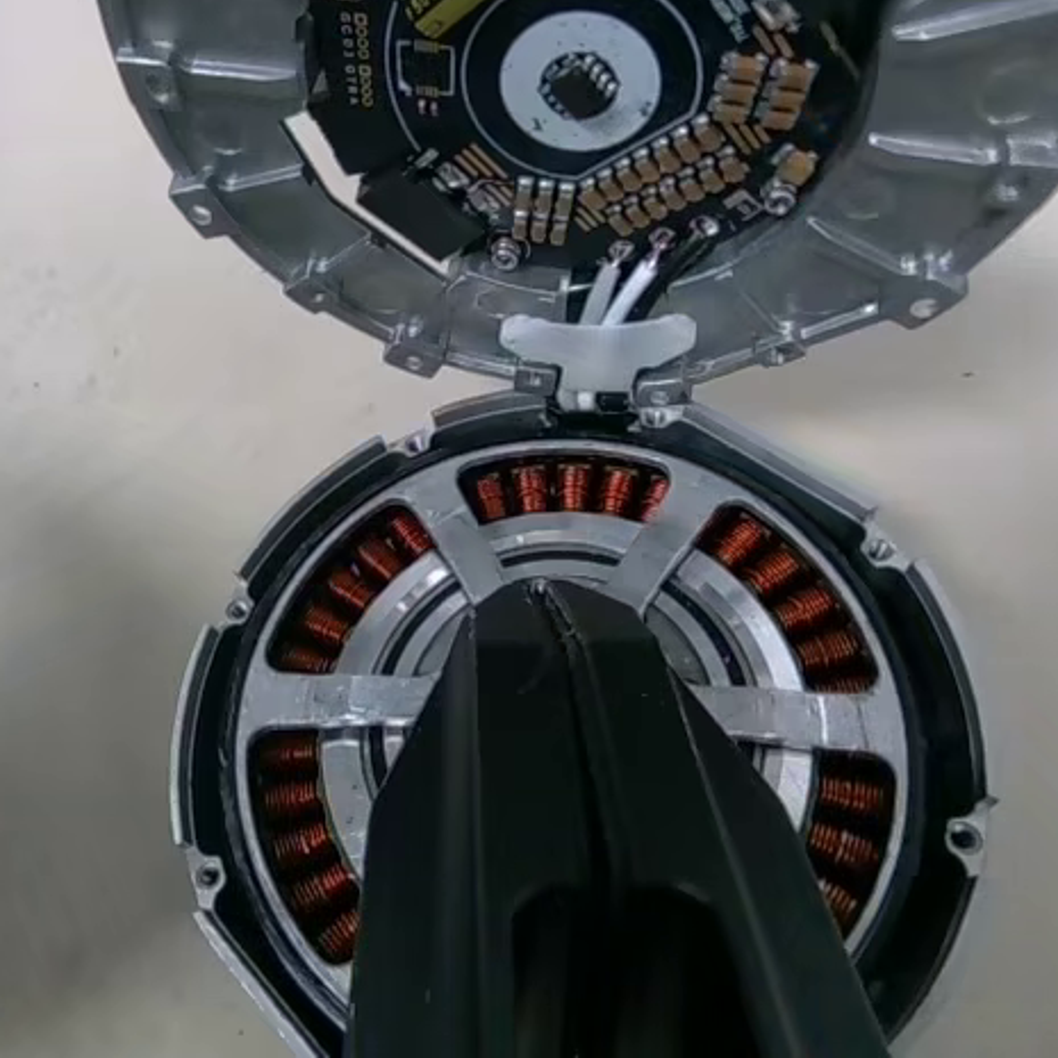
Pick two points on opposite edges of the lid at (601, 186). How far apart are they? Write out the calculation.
True size ≈ 8.9 cm
Endpoints: (174, 186), (1056, 186)
Apparent size = 1056 - 174 = 882 px
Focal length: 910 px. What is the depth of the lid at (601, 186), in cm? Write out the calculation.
Distance = focal length × true size / apparent size = 910 × 8.9 / 882 = 9.2 cm
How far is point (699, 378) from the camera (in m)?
0.119
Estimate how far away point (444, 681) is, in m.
0.079
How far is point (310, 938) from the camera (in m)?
0.102
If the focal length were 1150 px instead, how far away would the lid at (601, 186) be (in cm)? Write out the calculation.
Distance = focal length × true size / apparent size = 1150 × 8.9 / 882 = 11.6 cm
